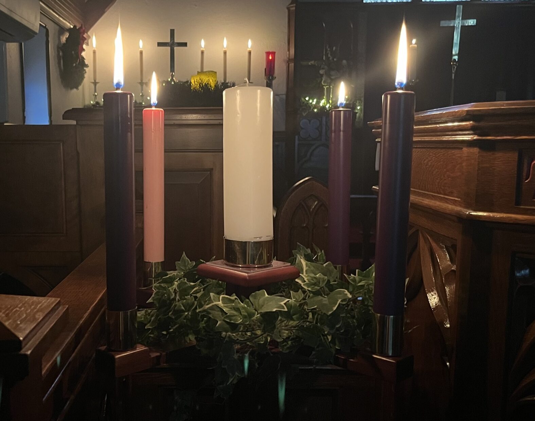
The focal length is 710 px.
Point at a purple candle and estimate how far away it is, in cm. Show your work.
Location: (392, 209)
Edge pixels: (387, 353), (403, 24)
Span in the image = √((403 - 387)² + (353 - 24)²) = 329 px
Real span ≈ 43.6 cm
Depth = focal length · real span / span in the image = 710 · 43.6 / 329 = 94.1 cm
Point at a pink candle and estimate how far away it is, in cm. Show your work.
Location: (152, 178)
Edge pixels: (152, 74), (152, 261)
Span in the image = 261 - 74 = 187 px
Real span ≈ 33.0 cm
Depth = focal length · real span / span in the image = 710 · 33.0 / 187 = 125.3 cm
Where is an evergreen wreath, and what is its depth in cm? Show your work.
Location: (73, 59)
Edge pixels: (71, 89), (75, 26)
Span in the image = √((75 - 71)² + (89 - 26)²) = 63 px
Real span ≈ 42.8 cm
Depth = focal length · real span / span in the image = 710 · 42.8 / 63 = 482.3 cm
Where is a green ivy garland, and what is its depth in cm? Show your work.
Location: (260, 316)
Edge pixels: (138, 325), (371, 308)
Span in the image = √((371 - 138)² + (325 - 308)²) = 234 px
Real span ≈ 33.8 cm
Depth = focal length · real span / span in the image = 710 · 33.8 / 234 = 102.6 cm
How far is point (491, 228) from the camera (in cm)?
132.7
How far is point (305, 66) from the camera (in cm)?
576.1
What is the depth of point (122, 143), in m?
0.96
